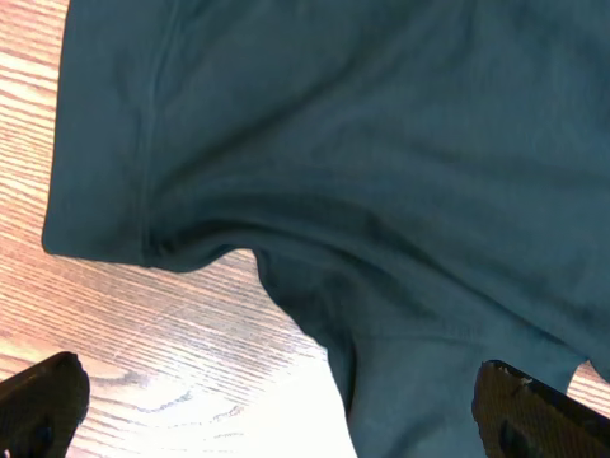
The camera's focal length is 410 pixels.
horizontal and vertical fingertip correction for the black garment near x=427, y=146 = 0.082 meters to the right, 0.013 meters up
approach-axis distance from the jaw tips to the black garment = 0.156 meters
